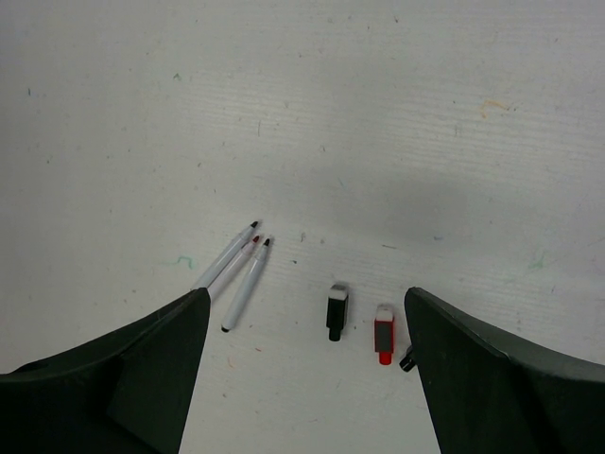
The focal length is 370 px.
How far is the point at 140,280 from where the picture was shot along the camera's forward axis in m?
0.33

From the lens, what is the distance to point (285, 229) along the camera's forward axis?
27.9cm

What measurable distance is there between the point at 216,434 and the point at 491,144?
1.064 ft

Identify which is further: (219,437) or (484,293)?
(219,437)

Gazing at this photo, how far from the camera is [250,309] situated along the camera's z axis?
0.980 ft

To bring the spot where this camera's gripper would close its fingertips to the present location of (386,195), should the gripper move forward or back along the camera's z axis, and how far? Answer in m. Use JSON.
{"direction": "forward", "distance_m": 0.103}

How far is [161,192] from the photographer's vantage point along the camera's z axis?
1.008ft

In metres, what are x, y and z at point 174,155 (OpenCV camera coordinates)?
(-0.109, -0.062, 0.298)

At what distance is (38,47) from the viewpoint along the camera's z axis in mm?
322

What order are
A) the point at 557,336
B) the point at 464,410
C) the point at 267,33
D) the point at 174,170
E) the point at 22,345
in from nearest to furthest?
the point at 464,410 < the point at 557,336 < the point at 267,33 < the point at 174,170 < the point at 22,345

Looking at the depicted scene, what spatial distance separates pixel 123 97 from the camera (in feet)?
1.00

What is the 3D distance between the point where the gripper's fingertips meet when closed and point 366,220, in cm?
12.0

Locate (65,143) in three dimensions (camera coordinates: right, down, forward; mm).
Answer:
(-219, -80, 330)

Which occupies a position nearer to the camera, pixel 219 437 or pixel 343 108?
pixel 343 108

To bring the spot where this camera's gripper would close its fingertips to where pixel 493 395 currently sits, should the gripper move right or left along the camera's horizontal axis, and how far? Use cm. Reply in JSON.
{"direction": "right", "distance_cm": 4.1}

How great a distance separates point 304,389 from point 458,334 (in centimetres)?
22.7

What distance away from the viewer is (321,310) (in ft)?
0.92

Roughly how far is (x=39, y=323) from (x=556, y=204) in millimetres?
469

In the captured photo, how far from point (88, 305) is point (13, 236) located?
10.8 centimetres

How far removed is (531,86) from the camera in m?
0.22

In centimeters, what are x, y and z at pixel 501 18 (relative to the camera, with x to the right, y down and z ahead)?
(11.3, -12.6, 21.6)

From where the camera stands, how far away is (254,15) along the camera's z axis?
26.0 centimetres

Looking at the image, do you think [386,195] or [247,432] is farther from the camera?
[247,432]

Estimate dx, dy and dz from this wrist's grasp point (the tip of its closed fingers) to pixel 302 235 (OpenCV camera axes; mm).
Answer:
(-4, -15, 126)

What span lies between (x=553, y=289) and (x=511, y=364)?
193 millimetres

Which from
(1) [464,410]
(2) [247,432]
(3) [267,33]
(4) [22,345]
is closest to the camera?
(1) [464,410]

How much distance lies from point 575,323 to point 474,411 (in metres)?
0.19
